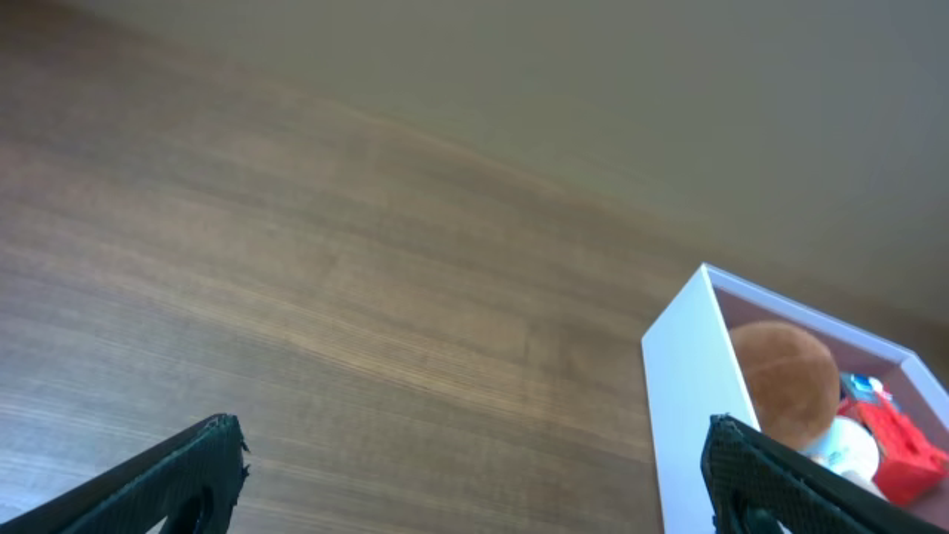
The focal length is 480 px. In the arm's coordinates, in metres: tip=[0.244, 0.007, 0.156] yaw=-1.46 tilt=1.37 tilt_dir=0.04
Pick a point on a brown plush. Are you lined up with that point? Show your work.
Brown plush: pixel (786, 361)
Going straight down, the gripper lands: below the picture
Error right in the picture ~ 0.264 m
Error up in the picture ~ 0.170 m
Picture right, in the arm's axes = (cos(yaw), sin(yaw)) = (cos(-1.46), sin(-1.46)) = (0.111, -0.994)
Picture up, in the arm's axes = (-sin(yaw), cos(yaw)) = (0.994, 0.111)
Move = error right * picture right + error up * picture up = 0.264 * (0.111, -0.994) + 0.170 * (0.994, 0.111) = (0.198, -0.244) m
Goal = tip + move = (0.244, 0.007) + (0.198, -0.244) = (0.442, -0.237) m
Length of the move = sqrt(0.198**2 + (-0.244)**2) = 0.314 m
Lined up (within 0.02 m)? 0.314 >= 0.02, so no
